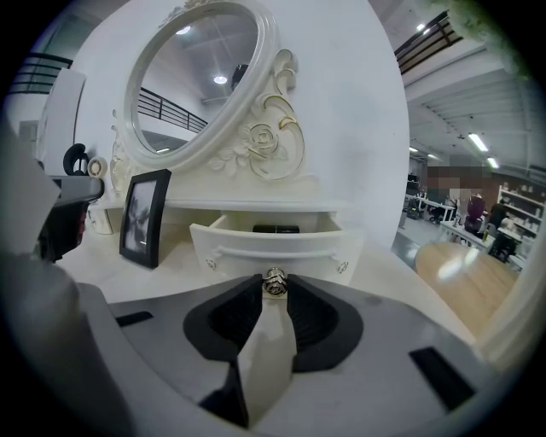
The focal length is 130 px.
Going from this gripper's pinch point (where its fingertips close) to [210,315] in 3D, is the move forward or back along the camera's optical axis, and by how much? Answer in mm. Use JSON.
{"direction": "back", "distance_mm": 55}

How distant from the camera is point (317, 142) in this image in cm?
25.4

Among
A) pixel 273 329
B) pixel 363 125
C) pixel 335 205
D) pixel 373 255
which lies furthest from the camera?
pixel 363 125

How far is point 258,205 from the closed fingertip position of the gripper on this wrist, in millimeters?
76

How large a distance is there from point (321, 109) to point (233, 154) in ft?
0.721

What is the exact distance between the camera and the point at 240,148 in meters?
0.247

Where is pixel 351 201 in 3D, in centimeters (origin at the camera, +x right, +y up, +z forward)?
(19.4, 3.6, 29.8)

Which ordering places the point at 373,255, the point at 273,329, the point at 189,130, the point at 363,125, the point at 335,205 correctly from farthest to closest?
the point at 189,130, the point at 363,125, the point at 373,255, the point at 335,205, the point at 273,329

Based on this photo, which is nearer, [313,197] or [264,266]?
[264,266]

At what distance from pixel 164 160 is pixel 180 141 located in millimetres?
77

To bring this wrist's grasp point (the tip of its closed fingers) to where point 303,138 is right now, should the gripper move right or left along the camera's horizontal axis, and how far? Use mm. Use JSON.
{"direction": "right", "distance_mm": 64}

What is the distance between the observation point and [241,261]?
0.115 metres

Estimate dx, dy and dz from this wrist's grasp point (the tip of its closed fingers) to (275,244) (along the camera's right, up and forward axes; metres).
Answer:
(0.008, 0.028, 0.003)

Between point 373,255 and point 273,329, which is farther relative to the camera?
point 373,255

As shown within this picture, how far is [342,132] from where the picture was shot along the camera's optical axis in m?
0.247

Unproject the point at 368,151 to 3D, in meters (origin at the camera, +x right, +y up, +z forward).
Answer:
(0.236, 0.159, 0.261)

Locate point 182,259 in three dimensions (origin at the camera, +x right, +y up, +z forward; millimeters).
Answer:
(-144, -70, 172)

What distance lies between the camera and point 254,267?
0.378 feet

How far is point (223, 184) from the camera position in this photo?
10.78 inches

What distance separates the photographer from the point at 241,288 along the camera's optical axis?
80 mm

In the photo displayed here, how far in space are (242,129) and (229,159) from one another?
6.8 cm

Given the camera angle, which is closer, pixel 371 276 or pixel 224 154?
pixel 371 276

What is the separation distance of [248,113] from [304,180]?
183 mm

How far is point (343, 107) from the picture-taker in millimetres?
227

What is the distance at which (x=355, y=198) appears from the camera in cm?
29.6

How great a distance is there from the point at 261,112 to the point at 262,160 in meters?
0.103

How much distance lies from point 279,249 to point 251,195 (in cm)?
19.0
